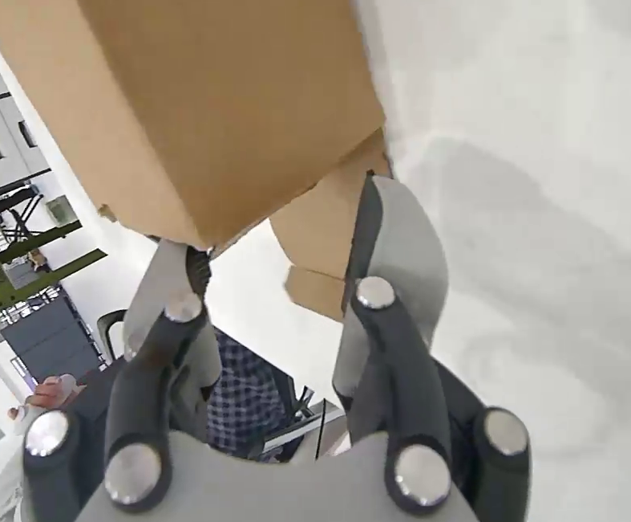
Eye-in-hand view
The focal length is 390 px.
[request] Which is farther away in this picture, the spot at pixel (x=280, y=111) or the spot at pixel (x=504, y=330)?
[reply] spot at pixel (x=504, y=330)
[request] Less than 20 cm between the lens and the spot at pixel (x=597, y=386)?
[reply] Yes.
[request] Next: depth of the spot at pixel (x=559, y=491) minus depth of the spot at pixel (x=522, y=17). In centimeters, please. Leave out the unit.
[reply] 9.9
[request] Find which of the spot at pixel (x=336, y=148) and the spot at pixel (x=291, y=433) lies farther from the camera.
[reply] spot at pixel (x=291, y=433)
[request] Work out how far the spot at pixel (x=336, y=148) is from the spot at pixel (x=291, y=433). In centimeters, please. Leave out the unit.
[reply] 79.2
